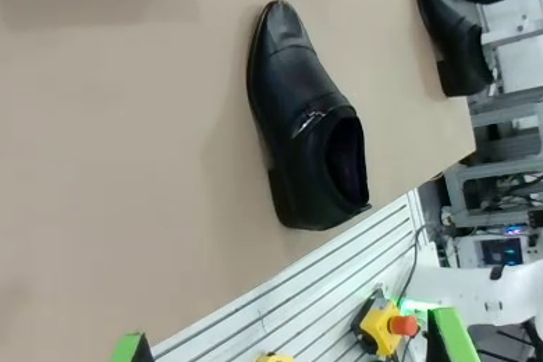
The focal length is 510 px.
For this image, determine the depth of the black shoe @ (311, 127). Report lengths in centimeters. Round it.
Around 52 centimetres
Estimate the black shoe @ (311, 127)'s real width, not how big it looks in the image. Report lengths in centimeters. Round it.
Around 10 centimetres
